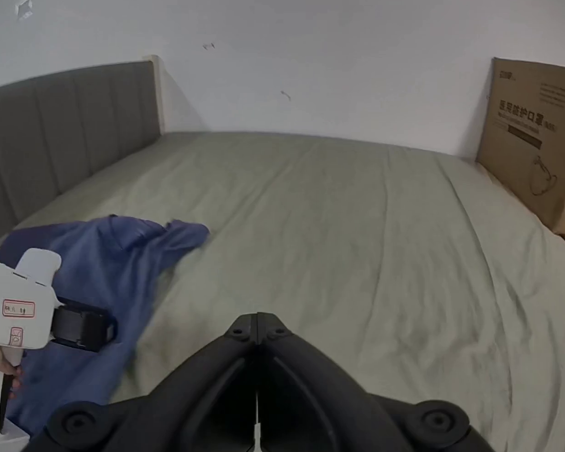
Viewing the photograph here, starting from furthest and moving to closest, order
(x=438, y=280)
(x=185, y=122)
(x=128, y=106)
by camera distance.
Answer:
(x=185, y=122)
(x=128, y=106)
(x=438, y=280)

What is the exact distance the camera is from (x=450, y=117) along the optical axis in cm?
92.7

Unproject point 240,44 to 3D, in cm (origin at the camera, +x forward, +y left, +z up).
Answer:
(88.1, 15.4, 74.3)

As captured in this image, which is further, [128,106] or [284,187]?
[128,106]

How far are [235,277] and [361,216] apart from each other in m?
0.291

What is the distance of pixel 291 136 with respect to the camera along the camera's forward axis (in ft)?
3.390

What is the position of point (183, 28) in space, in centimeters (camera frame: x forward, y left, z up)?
(84.6, 40.7, 85.7)

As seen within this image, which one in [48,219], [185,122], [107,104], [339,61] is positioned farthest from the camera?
[185,122]

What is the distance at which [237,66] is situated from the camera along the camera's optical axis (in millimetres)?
936

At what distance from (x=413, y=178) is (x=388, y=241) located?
0.369m

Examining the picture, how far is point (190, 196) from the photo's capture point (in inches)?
21.95

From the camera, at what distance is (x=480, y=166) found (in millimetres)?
925

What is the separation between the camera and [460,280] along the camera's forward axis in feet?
1.210

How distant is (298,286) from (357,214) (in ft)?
0.780

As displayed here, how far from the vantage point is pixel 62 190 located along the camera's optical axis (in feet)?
1.866

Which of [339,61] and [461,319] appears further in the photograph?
[339,61]

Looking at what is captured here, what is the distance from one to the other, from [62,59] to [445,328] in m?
1.965

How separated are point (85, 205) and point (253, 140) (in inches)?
25.44

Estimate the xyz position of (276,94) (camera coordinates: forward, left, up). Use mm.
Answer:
(991, 18, 546)

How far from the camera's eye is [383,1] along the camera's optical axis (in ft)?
2.329

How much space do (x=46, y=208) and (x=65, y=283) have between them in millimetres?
373

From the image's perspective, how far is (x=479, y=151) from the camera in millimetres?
969

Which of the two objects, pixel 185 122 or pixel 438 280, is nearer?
pixel 438 280
